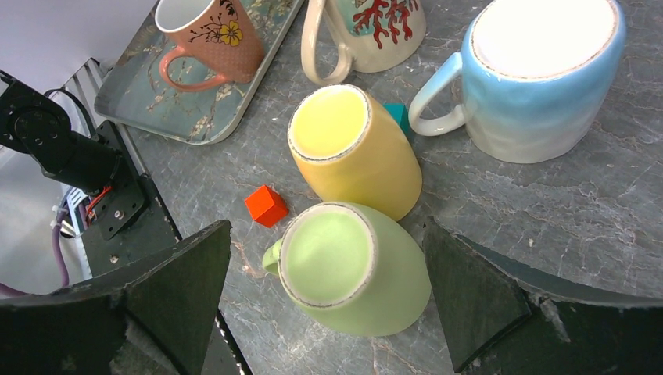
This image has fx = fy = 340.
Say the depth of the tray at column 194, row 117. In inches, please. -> About 16.6in from the camera.
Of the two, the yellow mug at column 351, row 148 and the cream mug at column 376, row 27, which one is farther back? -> The cream mug is further away.
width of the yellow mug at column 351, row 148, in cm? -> That'd be about 6.9cm.
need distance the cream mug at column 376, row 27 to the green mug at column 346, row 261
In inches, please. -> ~8.6in
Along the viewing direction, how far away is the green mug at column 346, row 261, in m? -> Depth: 0.170m.
